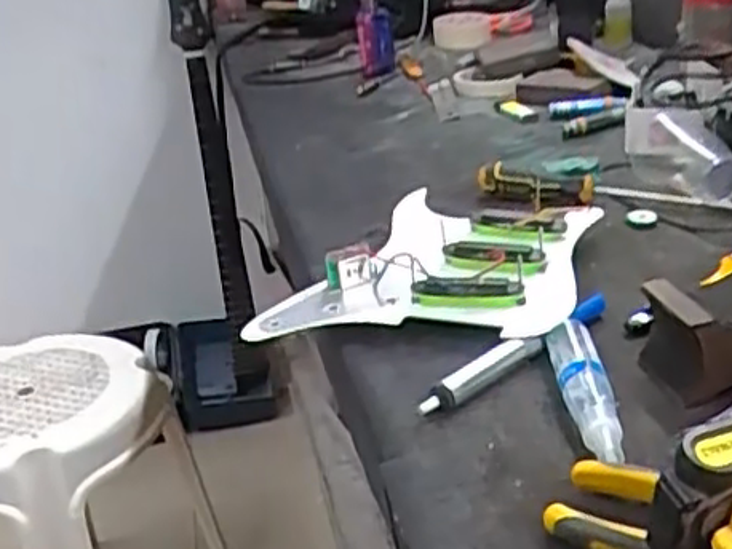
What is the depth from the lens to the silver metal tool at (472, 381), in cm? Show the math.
Opposite edges: (419, 412), (539, 338)
True size across the line of sight ~ 9.1 cm
Size in the image = sqrt((539 - 419)**2 + (412 - 338)**2) = 141 px
Focal length ~ 960 px
Distance from the camera = focal length * true size / size in the image = 960 * 9.1 / 141 = 62.0 cm
